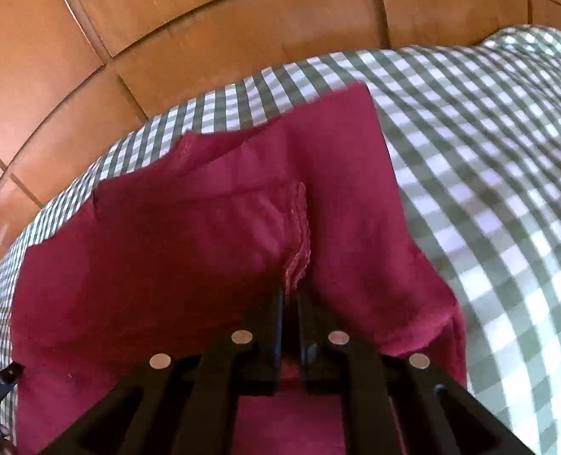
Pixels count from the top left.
<question>Is the spot at (380,151) out past 300mm from the camera?</question>
<answer>No</answer>
<question>the depth at the spot at (125,108), in millimeters?</question>
<answer>About 336mm</answer>
<question>Report the point-to-point distance between the spot at (259,232) and the spot at (273,400). Use millimeters.</question>
<answer>About 88mm</answer>
